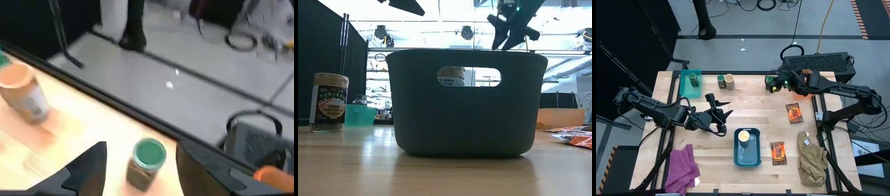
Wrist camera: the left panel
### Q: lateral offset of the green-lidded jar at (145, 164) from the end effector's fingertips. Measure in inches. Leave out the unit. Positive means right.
0.7

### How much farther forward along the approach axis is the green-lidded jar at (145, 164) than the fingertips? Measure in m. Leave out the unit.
0.123

